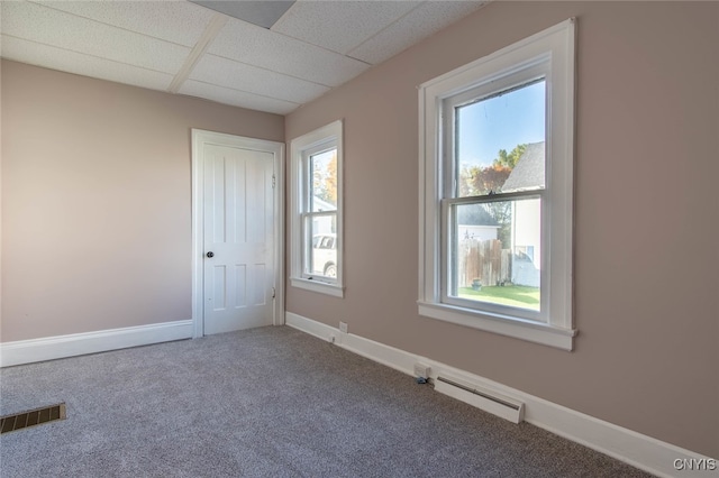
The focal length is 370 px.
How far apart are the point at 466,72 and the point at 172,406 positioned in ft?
9.56

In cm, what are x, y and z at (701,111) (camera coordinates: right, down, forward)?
(144, -54, 155)

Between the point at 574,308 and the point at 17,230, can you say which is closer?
the point at 574,308

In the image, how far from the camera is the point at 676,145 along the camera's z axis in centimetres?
161

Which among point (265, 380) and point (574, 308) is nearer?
point (574, 308)

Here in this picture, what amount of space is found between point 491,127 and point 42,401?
3481mm

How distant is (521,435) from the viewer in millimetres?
1983

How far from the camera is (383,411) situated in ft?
7.48

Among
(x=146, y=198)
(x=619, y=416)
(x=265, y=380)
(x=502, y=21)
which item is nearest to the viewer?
(x=619, y=416)

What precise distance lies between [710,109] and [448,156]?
4.58ft

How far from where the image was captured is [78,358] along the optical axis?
3.28 m

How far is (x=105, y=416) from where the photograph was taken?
2232mm

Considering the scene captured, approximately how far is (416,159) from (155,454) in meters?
2.44

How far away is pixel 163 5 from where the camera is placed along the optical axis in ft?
7.61

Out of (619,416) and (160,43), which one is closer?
(619,416)

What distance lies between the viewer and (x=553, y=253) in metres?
2.01

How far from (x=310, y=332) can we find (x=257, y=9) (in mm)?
3024

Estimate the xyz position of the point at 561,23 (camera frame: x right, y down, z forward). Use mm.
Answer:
(1081, -1159, 1974)

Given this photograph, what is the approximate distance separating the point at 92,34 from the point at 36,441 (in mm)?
2666

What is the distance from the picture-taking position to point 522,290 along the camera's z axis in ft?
7.34

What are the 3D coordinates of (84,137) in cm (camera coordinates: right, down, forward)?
(-254, -94, 340)

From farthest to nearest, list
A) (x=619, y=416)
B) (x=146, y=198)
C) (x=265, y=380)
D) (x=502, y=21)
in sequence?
(x=146, y=198)
(x=265, y=380)
(x=502, y=21)
(x=619, y=416)

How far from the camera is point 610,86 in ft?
5.93
